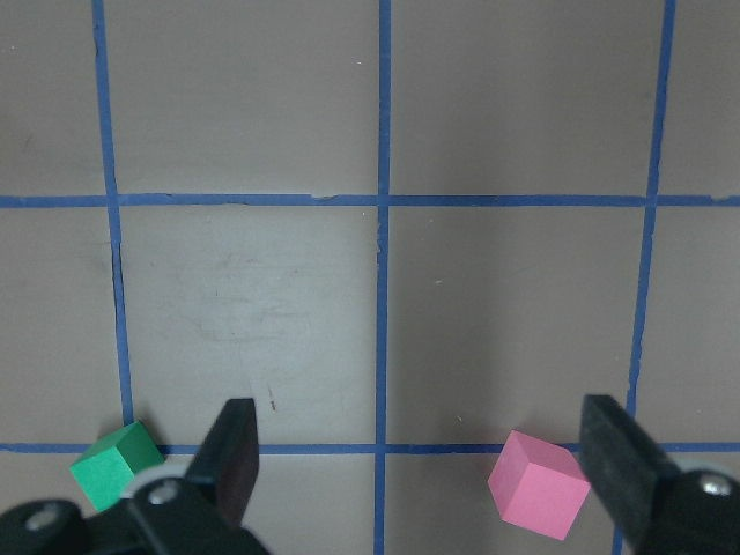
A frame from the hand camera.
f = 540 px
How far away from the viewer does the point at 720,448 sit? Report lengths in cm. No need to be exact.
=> about 53 centimetres
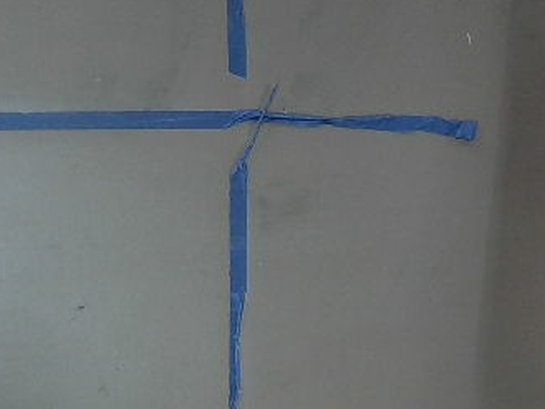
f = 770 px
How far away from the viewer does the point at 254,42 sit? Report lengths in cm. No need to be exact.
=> about 43 centimetres
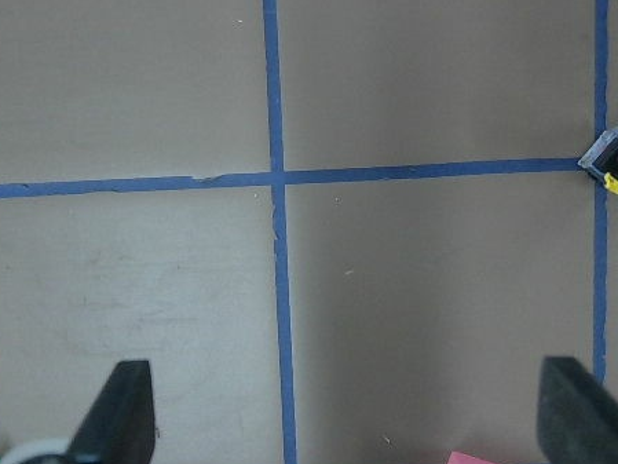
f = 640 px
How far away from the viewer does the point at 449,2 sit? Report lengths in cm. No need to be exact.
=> about 46 centimetres
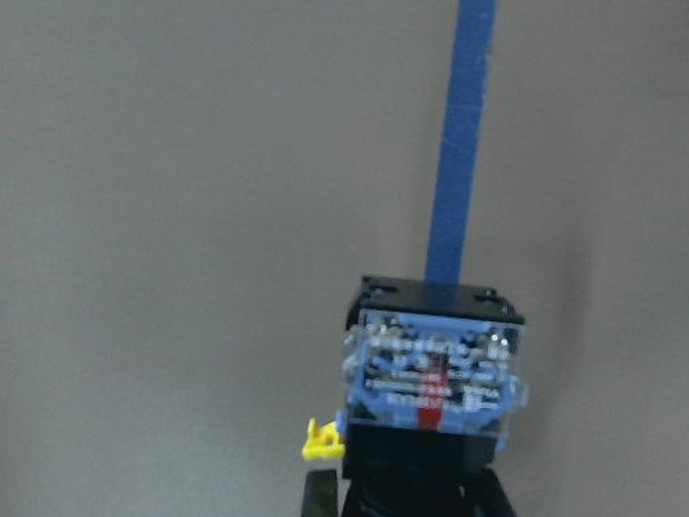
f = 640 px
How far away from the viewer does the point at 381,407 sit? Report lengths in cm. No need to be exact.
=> about 13 centimetres
